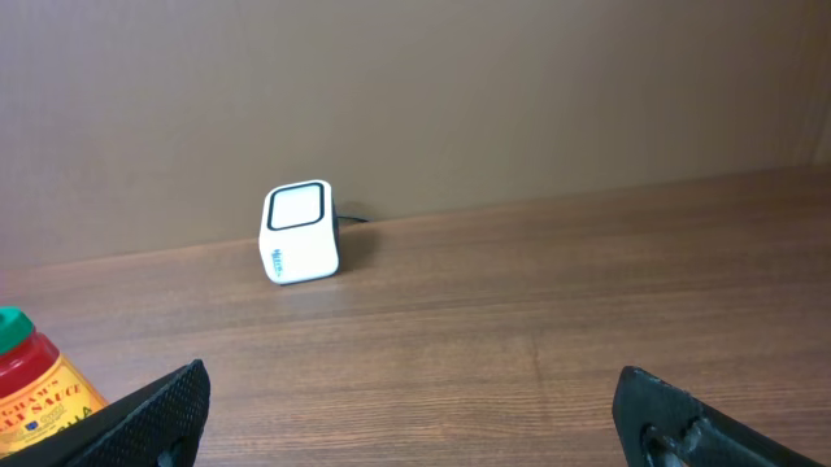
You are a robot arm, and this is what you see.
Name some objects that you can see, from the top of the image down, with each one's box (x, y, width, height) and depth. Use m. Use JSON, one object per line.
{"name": "white card reader", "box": [258, 180, 81, 105], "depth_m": 0.496}
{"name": "yellow bottle", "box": [0, 306, 106, 152], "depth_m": 0.218}

